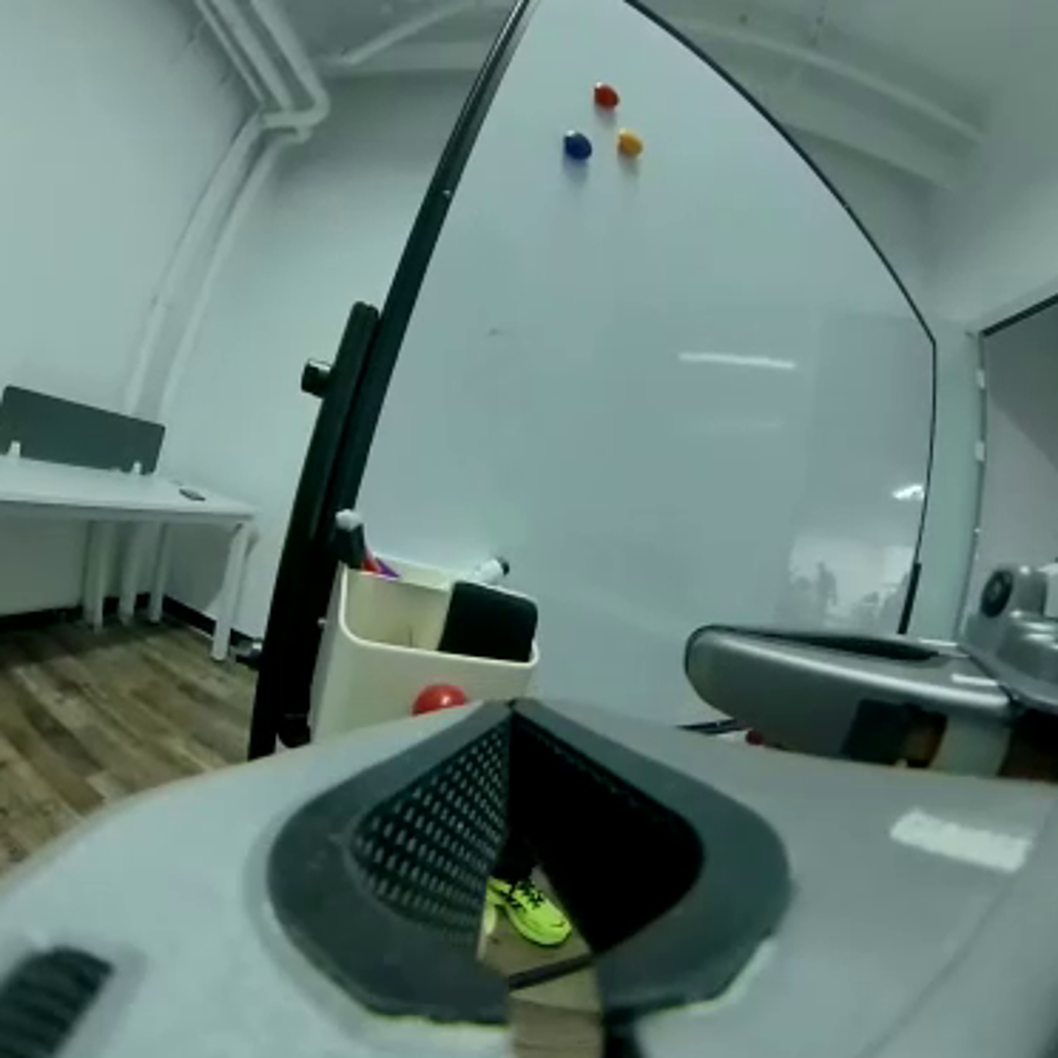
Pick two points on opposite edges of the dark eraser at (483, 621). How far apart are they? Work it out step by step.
Actual span ≈ 5.5 cm
Endpoints: (446, 615), (536, 630)
Span in pixels = √((536 − 446)² + (630 − 615)²) = 91 px
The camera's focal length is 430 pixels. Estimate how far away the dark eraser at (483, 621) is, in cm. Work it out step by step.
Distance = focal length × actual span / span in pixels = 430 × 5.5 / 91 = 26.0 cm
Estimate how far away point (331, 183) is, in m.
1.862
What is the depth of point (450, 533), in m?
0.320
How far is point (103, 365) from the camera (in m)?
1.456
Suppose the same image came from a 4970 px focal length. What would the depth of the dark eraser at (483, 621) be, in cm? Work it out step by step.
Distance = focal length × actual span / span in pixels = 4970 × 5.5 / 91 = 300.4 cm
